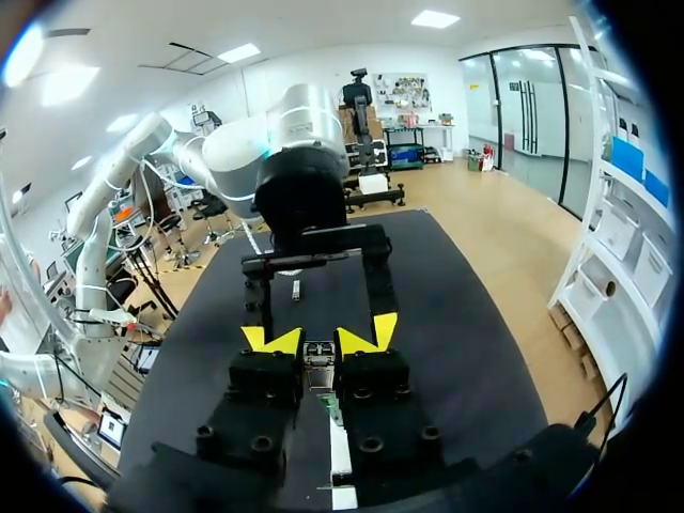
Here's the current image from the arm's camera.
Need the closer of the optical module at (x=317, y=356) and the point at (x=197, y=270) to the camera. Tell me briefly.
The optical module at (x=317, y=356).

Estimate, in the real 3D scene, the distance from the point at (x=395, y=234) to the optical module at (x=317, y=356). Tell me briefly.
Approximately 0.507 m.

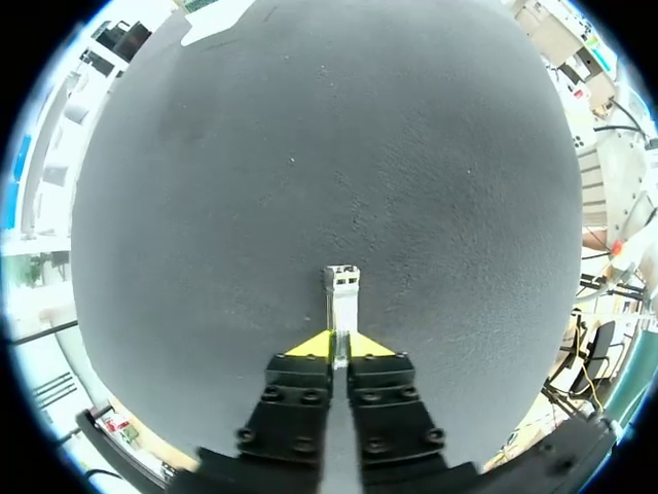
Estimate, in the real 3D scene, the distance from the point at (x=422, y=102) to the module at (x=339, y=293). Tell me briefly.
Approximately 0.126 m.

